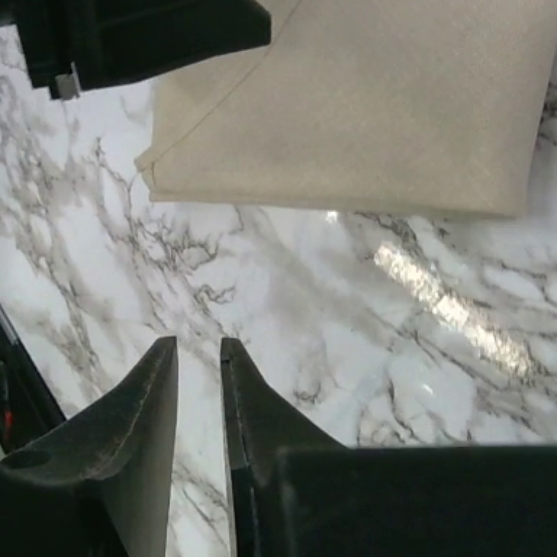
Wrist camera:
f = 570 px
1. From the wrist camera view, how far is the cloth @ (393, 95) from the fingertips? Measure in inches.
6.4
